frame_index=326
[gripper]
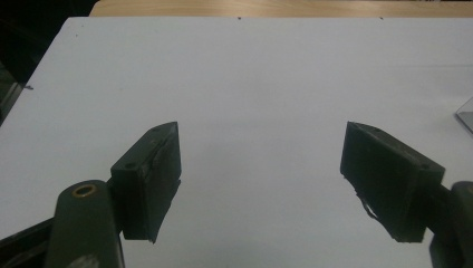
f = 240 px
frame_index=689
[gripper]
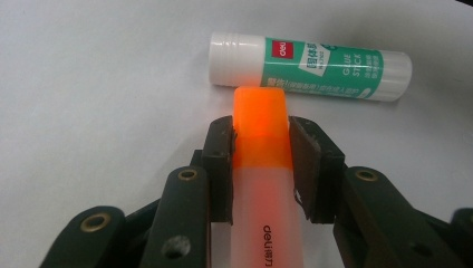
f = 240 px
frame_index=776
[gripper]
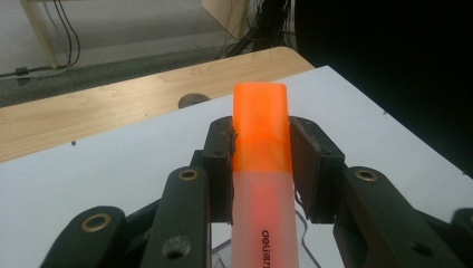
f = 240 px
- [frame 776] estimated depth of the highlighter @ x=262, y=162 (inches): 3
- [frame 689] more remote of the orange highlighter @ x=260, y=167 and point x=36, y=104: point x=36, y=104
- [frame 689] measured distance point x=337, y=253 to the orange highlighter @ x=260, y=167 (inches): 2
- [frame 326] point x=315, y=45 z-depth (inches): 11
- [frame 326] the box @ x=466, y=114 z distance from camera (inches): 9
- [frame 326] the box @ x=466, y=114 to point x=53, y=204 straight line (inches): 13
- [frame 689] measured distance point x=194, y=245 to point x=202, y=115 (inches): 3
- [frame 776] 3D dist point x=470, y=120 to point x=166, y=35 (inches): 65
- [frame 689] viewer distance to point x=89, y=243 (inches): 2
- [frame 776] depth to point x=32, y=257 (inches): 7
